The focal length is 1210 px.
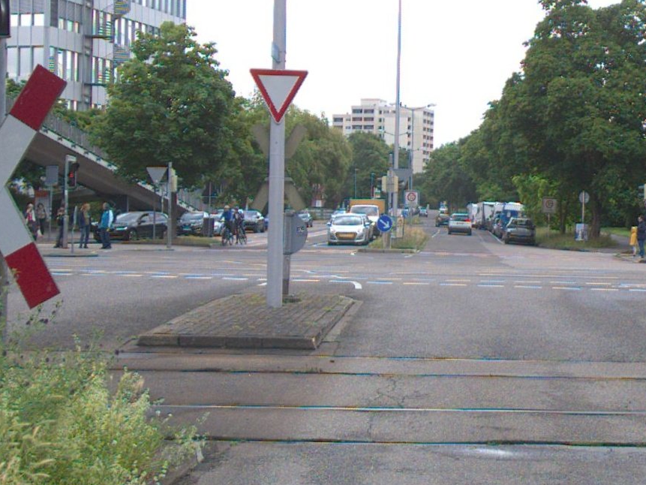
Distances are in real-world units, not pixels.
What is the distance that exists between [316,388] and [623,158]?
56.4 m

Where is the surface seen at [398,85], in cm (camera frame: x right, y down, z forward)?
(325, -650, 5260)

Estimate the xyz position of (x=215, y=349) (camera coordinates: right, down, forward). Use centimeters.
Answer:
(-117, 113, 1362)

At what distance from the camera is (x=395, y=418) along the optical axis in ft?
30.5

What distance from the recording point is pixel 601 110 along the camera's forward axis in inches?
2505

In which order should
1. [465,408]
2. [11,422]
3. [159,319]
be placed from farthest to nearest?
[159,319] > [465,408] > [11,422]

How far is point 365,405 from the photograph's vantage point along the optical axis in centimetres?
995

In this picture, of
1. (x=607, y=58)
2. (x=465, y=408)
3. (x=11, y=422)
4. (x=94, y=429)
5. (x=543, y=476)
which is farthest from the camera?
(x=607, y=58)

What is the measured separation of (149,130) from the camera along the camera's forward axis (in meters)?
51.7

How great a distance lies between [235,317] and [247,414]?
6.52 metres

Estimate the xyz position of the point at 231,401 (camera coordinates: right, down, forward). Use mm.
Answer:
(-737, 1226, 9999)

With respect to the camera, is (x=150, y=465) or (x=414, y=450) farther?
(x=414, y=450)

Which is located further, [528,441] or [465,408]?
[465,408]

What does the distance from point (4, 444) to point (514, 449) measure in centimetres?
357

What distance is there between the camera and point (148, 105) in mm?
50664

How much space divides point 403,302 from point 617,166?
47353 millimetres

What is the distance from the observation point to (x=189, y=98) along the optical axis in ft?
168

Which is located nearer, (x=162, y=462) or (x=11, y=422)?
(x=11, y=422)

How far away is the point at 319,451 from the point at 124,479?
2.12 m

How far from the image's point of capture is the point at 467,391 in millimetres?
10500

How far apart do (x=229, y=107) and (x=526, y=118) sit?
24615mm

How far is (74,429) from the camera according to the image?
5880 millimetres

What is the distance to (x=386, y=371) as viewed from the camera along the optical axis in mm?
11928
